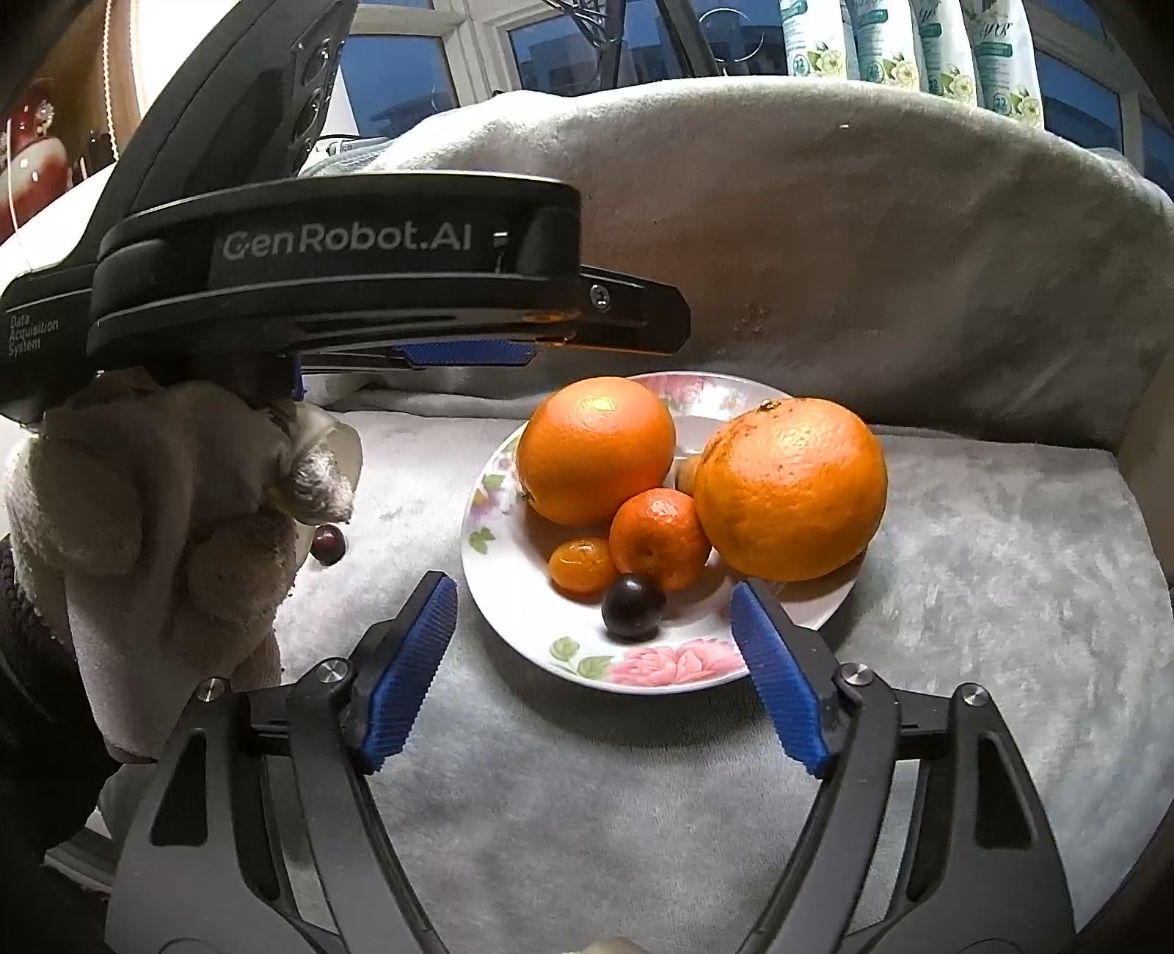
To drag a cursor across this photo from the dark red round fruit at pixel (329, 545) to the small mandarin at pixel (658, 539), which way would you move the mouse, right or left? Right
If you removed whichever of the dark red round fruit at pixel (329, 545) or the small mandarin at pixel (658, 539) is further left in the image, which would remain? The small mandarin
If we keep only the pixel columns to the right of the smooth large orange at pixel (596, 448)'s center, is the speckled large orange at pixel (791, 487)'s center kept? Yes
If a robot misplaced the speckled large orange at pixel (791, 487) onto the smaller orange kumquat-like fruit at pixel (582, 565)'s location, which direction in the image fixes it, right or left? Right
